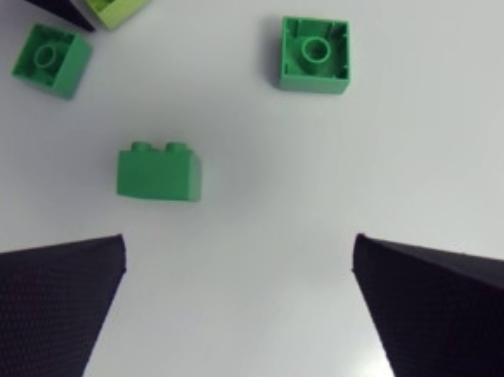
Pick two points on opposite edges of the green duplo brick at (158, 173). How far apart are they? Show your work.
Actual size ~ 2.0 cm
Opposite edges: (157, 199), (160, 151)
Size in the image = sqrt((160 - 157)**2 + (199 - 151)**2) = 48 px
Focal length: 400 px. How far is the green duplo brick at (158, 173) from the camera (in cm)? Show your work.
Distance from the camera = focal length * actual size / size in the image = 400 * 2.0 / 48 = 16.7 cm
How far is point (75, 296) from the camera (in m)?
0.076
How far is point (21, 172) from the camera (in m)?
0.195
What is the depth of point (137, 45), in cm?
20.4
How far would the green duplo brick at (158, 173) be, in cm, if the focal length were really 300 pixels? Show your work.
Distance from the camera = focal length * actual size / size in the image = 300 * 2.0 / 48 = 12.5 cm
